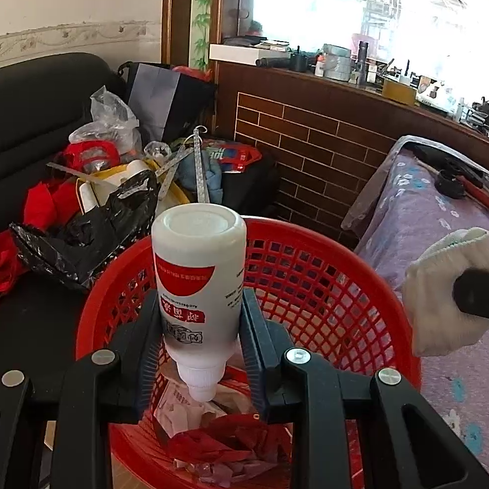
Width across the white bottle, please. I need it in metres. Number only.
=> 0.028
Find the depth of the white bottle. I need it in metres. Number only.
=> 0.086
